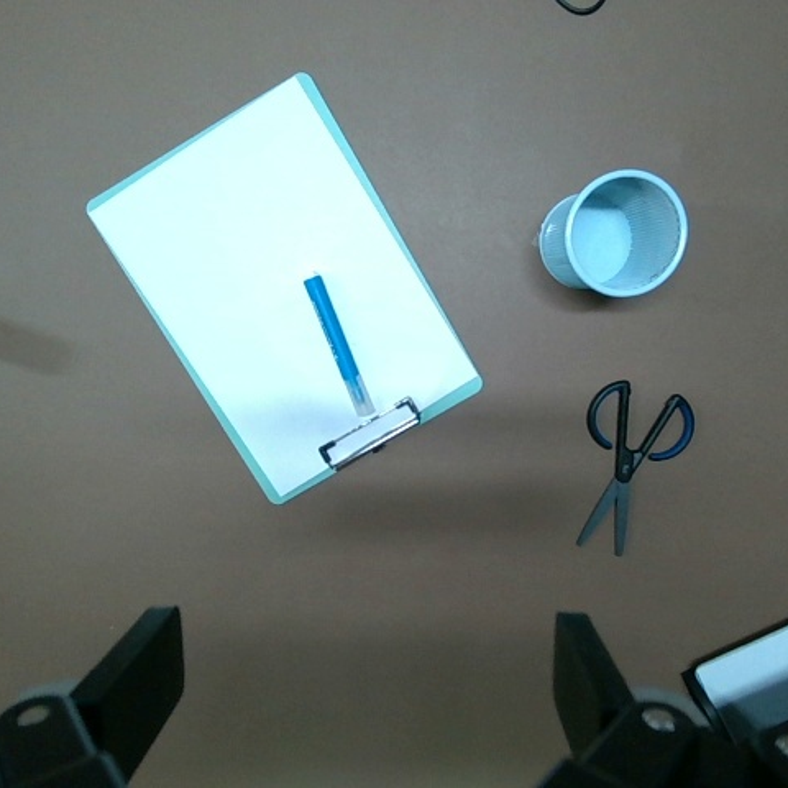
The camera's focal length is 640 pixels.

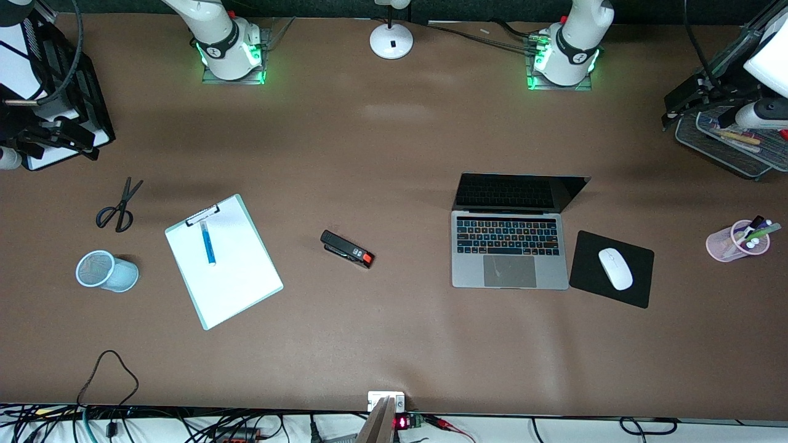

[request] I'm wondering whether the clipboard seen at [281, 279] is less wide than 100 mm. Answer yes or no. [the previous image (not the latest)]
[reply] No.
